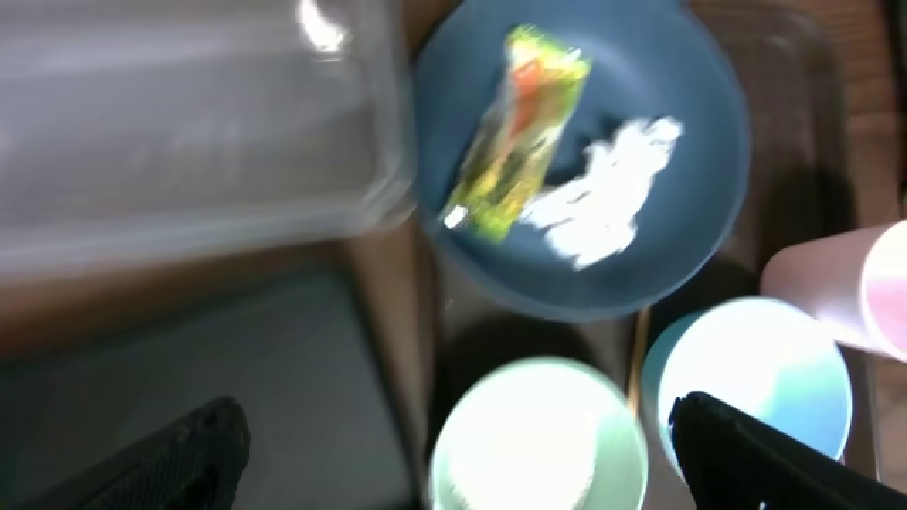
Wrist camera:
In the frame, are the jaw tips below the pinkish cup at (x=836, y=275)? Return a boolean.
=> True.
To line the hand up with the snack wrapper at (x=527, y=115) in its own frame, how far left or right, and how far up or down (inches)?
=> Move the gripper 1.7 in right and 1.0 in up.
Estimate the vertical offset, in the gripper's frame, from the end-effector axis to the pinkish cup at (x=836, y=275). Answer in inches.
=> For the arm to point straight at the pinkish cup at (x=836, y=275), its up/down shift in the gripper's frame is 1.9 in down.
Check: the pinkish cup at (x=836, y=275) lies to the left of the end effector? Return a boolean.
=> false
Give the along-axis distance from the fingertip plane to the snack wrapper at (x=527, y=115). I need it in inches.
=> That'd be 8.8 in.
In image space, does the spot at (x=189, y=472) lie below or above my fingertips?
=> In the frame, the spot at (x=189, y=472) is below the fingertips.
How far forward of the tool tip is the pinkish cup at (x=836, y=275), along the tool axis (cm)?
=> Estimated 15.2 cm.
